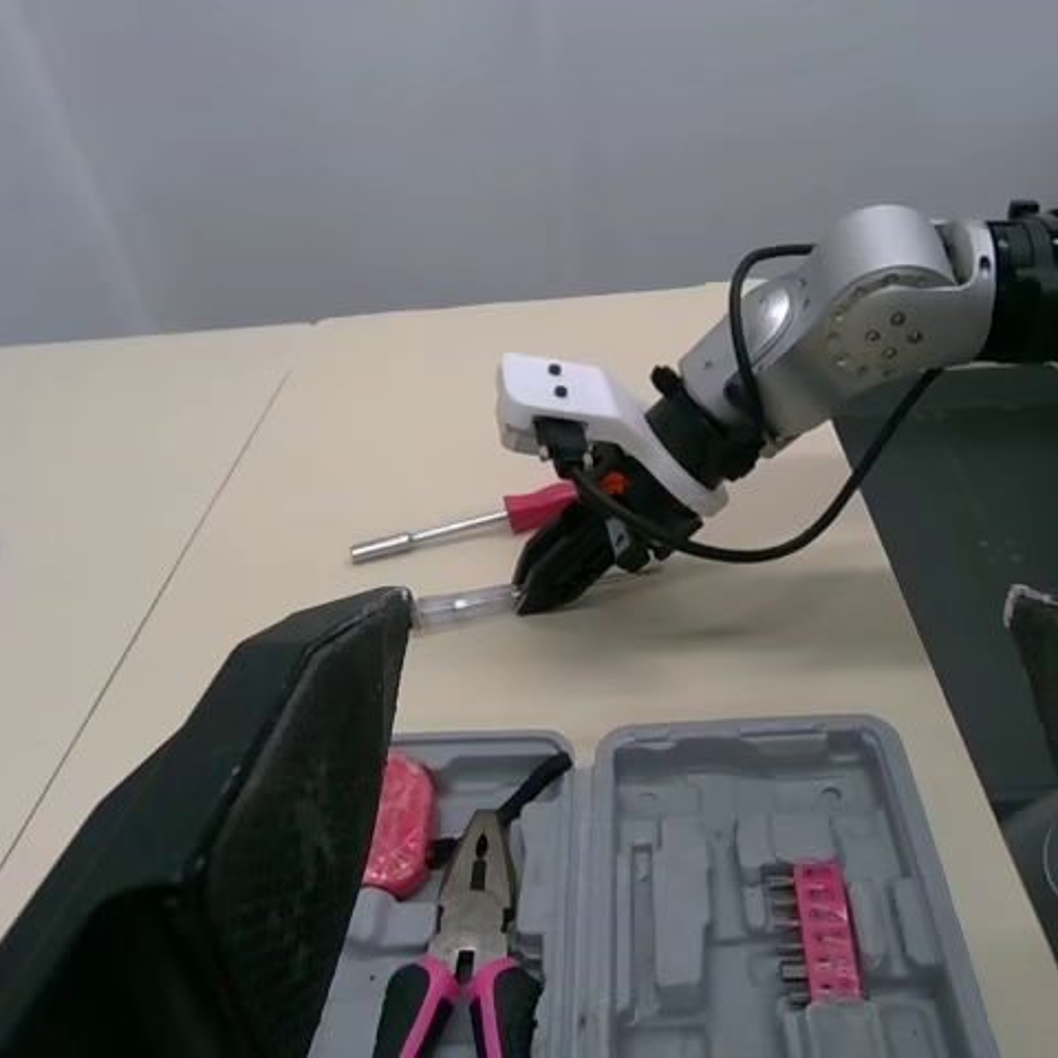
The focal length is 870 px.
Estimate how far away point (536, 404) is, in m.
0.340
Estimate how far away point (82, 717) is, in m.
0.395
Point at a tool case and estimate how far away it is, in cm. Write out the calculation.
Location: (646, 858)
Edge pixels: (521, 887), (946, 887)
Size in the image = 946 - 521 = 425 px
True size ≈ 14.3 cm
Distance from the camera = focal length · true size / size in the image = 870 · 14.3 / 425 = 29.3 cm
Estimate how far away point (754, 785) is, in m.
0.330
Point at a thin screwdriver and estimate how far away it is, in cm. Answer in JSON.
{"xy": [525, 512], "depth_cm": 46.4}
